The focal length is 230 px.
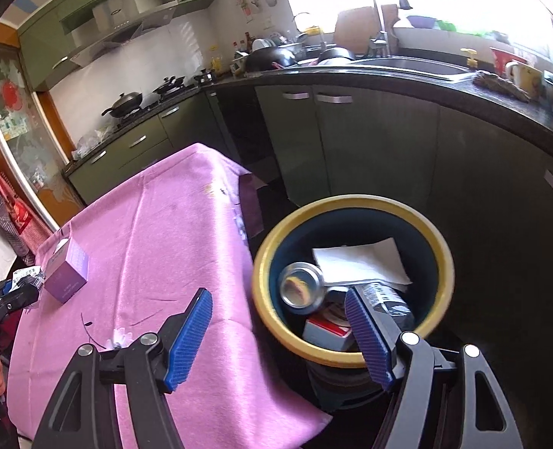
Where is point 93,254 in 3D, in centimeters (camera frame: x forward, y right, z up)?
(32.8, -33.0, -5.0)

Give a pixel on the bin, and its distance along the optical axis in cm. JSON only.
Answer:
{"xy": [266, 257], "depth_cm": 28.6}

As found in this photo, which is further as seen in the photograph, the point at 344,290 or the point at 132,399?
the point at 344,290

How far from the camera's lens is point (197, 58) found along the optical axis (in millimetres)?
1714

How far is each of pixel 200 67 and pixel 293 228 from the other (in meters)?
2.208

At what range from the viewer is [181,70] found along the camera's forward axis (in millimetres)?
1707

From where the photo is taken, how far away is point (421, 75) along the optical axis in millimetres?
345

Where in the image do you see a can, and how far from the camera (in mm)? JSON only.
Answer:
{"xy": [301, 284], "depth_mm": 270}

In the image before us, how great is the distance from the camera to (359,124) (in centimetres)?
54.4

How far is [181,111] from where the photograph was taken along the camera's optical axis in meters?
1.522

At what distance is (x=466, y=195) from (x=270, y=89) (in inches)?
29.86

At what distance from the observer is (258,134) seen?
1158 millimetres

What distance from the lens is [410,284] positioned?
0.892 feet

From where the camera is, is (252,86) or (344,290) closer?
(344,290)

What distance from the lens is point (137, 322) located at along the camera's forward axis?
0.660ft

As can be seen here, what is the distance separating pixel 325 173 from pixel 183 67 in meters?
1.857

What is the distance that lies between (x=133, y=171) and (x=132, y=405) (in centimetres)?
190.0

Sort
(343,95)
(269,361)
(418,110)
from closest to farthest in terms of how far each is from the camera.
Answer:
(269,361) < (418,110) < (343,95)

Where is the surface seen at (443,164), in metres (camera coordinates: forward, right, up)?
(0.383, 0.342, 0.128)

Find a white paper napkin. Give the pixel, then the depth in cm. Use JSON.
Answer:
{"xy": [362, 261], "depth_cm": 30.2}
